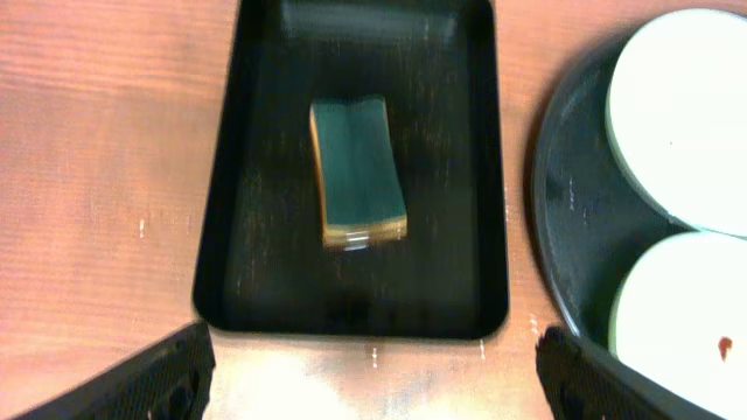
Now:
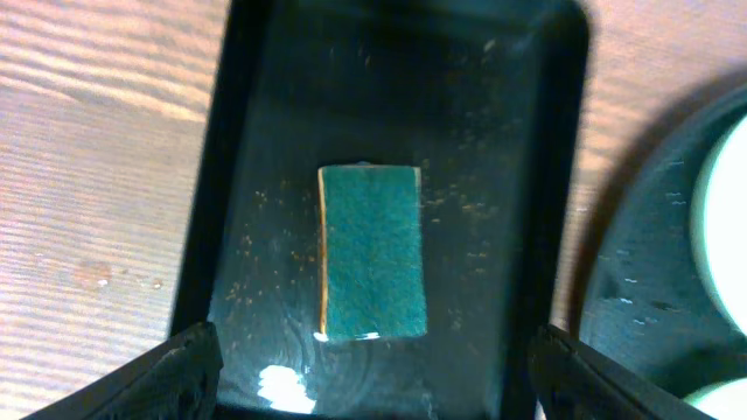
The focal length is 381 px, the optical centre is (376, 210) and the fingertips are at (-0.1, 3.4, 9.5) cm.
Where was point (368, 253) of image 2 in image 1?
[354, 167]
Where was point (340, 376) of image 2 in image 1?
[343, 278]
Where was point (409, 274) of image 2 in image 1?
[388, 176]
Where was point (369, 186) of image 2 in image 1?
[348, 115]
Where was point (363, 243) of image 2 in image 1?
[349, 159]
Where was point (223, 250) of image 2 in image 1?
[240, 189]
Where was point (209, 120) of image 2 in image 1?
[225, 95]
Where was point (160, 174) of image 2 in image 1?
[188, 139]
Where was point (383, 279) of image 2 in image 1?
[368, 184]
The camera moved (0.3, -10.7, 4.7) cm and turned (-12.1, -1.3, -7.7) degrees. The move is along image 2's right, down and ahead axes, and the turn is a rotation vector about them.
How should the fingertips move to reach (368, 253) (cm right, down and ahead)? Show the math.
Same point in image 1: (354, 167)
Lens distortion: small
Without the rotation = (354, 167) rotated by (12.1, 1.3, 7.7) degrees = (374, 80)
Disparity in y = 80 - 253 = -173 px
Pixels from centre = 80 - 210 = -130 px
Depth = (focal length * move down - pixels from centre * move ahead) / disparity = (381 * (-10.7) - (-130) * 4.7) / (-173) = (-4076.7 - (-611)) / (-173) = -3465.7 / (-173) = 20.0 cm
Right of the camera = (x - centre x) * depth / focal length = (368 - 376) * 20.0 / 381 = -0.4 cm
Down from the camera = (y - centre y) * depth / focal length = (253 - 210) * 20.0 / 381 = 2.3 cm
From the fingertips = (right, down, depth) - fingertips = (-0.4, 2.3, 20.0) - (-0.1, 3.4, 9.5) = (-0.3, -1.1, 10.5) cm
Would closing now pinch that exact spot? no
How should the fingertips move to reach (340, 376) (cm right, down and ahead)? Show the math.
Same point in image 1: (343, 278)
Lens distortion: small
Without the rotation = (343, 278) rotated by (12.1, 1.3, 7.7) degrees = (349, 193)
Disparity in y = 193 - 376 = -183 px
Pixels from centre = 193 - 210 = -17 px
Depth = (focal length * move down - pixels from centre * move ahead) / disparity = (381 * (-10.7) - (-17) * 4.7) / (-183) = (-4076.7 - (-79.9)) / (-183) = -3996.8 / (-183) = 21.8 cm
Right of the camera = (x - centre x) * depth / focal length = (340 - 376) * 21.8 / 381 = -2.1 cm
Down from the camera = (y - centre y) * depth / focal length = (376 - 210) * 21.8 / 381 = 9.5 cm
From the fingertips = (right, down, depth) - fingertips = (-2.1, 9.5, 21.8) - (-0.1, 3.4, 9.5) = (-2.0, 6.1, 12.3) cm
Would closing now pinch that exact spot? no
